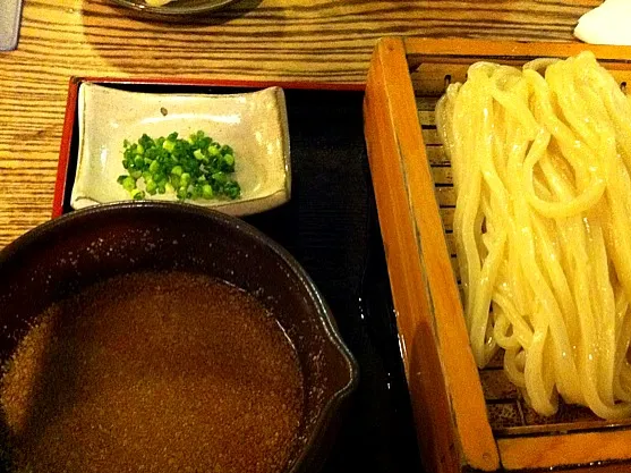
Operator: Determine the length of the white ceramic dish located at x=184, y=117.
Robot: About 4.5 inches.
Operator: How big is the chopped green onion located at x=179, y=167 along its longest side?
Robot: Around 2.3 inches long.
